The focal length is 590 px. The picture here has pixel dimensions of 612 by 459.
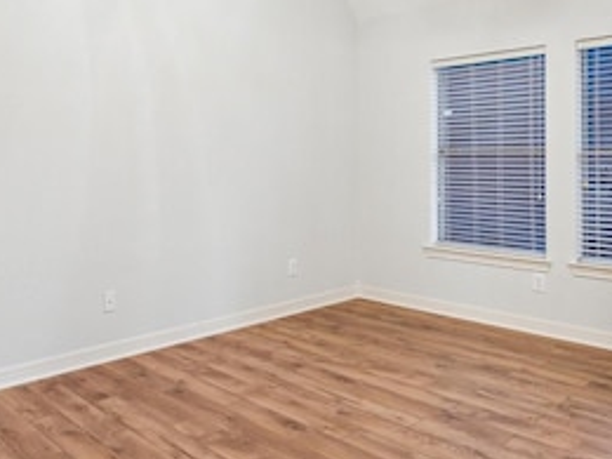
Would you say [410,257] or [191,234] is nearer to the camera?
[191,234]

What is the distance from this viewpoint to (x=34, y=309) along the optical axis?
3152mm

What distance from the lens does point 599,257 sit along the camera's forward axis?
14.3 ft

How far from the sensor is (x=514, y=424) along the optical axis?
9.70 feet

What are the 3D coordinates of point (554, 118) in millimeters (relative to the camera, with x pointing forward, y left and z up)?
(4355, -1645, 786)

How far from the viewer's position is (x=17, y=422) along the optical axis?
8.77 feet

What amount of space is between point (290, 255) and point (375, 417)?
1969mm

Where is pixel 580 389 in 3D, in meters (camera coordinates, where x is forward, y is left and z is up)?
(3.44, -1.37, -0.81)

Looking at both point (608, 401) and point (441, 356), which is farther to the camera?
point (441, 356)

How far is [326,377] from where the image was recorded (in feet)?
11.3

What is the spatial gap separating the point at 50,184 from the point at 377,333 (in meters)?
2.44

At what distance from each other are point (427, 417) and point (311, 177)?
237 centimetres

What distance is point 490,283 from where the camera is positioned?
15.4 feet

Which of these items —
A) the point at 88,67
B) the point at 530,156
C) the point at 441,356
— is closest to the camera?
the point at 88,67

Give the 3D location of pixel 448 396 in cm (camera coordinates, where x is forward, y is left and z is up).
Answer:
(325, -68, -83)

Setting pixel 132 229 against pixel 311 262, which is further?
pixel 311 262

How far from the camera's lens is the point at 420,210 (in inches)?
197

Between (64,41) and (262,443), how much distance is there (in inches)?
93.5

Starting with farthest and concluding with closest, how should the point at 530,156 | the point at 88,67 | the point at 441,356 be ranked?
the point at 530,156, the point at 441,356, the point at 88,67

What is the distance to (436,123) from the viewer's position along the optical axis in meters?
4.94

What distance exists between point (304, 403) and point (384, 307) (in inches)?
83.8

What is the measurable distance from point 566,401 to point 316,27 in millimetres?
3185

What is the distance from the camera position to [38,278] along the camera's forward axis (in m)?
3.16
